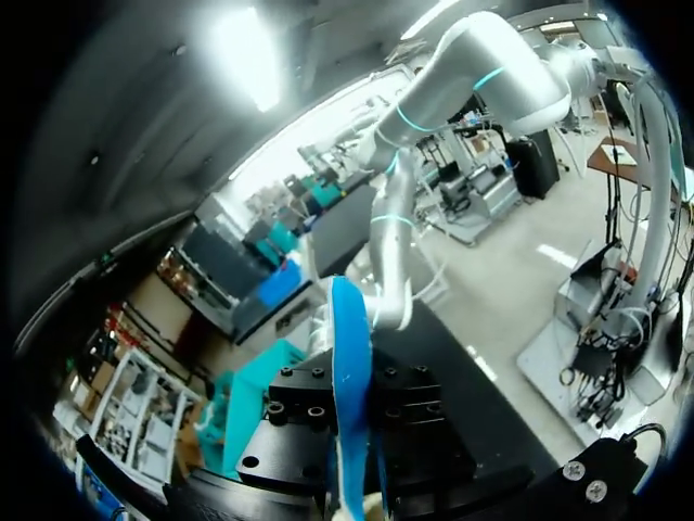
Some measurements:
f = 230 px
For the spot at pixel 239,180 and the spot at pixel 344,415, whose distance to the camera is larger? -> spot at pixel 239,180
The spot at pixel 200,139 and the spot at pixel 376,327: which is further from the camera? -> spot at pixel 200,139
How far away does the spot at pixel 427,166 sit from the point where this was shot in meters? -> 2.94
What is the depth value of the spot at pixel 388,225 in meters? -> 0.43
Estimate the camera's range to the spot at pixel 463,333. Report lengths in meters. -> 1.24
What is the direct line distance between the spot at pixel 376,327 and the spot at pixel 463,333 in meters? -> 1.07
